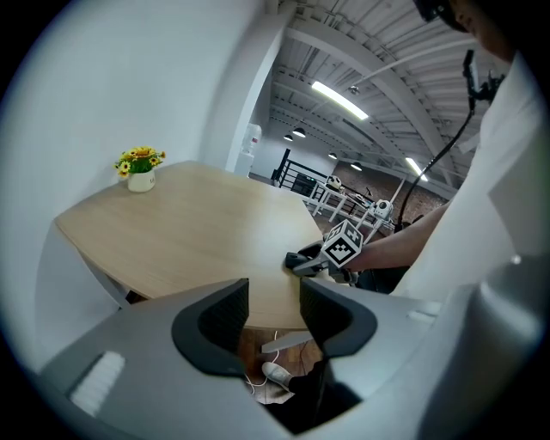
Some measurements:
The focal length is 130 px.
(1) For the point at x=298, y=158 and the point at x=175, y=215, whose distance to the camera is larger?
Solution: The point at x=298, y=158
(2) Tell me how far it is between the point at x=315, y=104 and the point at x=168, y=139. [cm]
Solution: Approximately 470 cm
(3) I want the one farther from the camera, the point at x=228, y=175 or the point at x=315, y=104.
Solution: The point at x=315, y=104
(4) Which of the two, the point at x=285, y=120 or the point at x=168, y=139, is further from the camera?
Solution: The point at x=285, y=120
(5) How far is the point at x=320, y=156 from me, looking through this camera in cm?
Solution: Approximately 545 cm
